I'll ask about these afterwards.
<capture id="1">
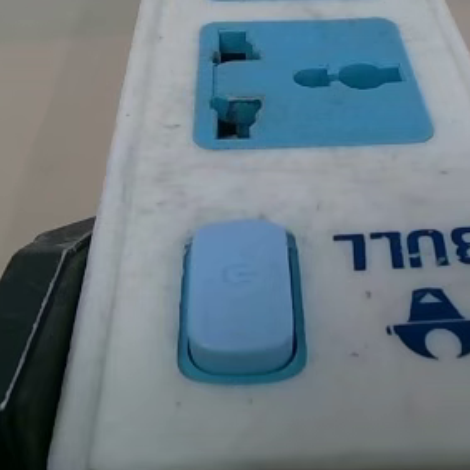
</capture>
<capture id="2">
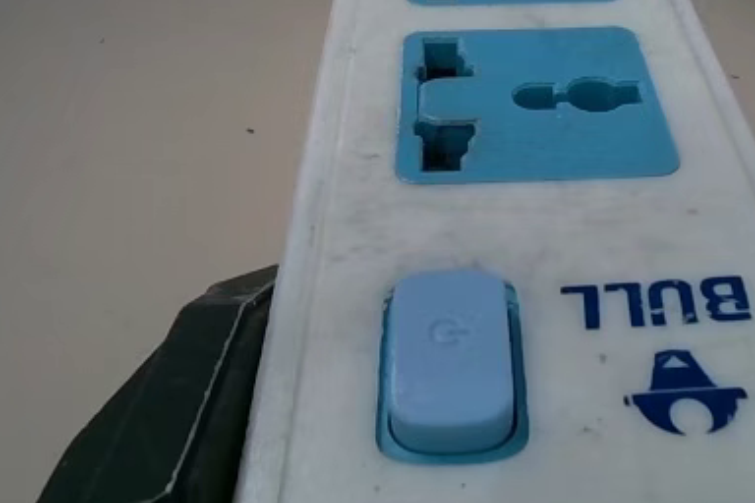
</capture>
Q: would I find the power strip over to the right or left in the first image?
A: right
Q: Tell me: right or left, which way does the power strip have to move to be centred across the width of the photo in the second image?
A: left
